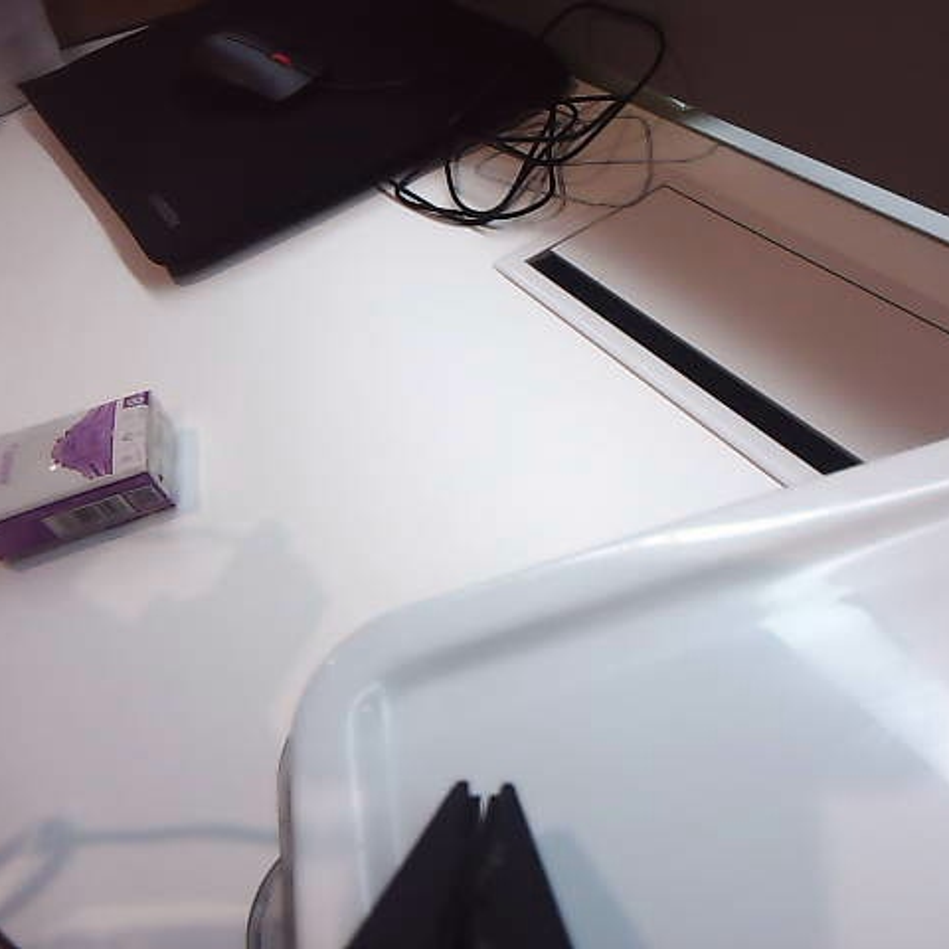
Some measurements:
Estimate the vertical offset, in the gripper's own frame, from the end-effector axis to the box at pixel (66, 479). 10.6 cm down
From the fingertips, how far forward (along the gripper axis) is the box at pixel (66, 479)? About 23.4 cm
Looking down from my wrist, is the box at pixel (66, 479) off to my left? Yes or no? Yes
